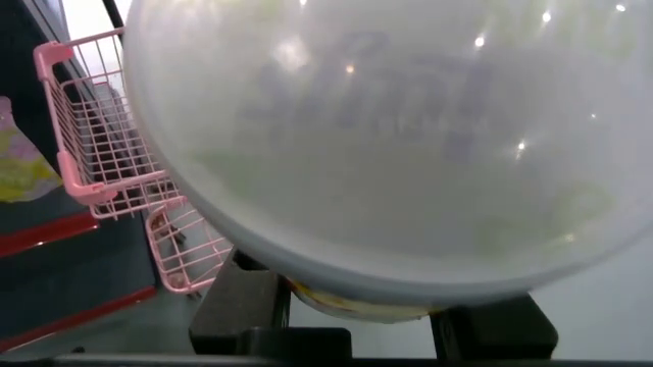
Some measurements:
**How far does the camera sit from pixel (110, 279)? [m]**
Depth: 0.941 m.

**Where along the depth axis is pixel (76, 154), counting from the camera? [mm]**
It's roughly 499 mm from the lens.

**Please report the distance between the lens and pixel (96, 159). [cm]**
The depth is 57.6 cm.

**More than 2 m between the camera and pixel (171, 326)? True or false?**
False.

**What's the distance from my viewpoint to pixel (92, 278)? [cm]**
I'd say 93.3 cm.

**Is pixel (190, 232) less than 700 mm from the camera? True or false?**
False.

